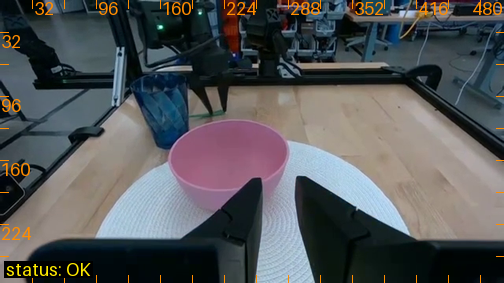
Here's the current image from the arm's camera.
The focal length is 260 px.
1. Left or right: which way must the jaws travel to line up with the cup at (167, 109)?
Left
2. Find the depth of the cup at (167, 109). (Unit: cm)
41.8 centimetres
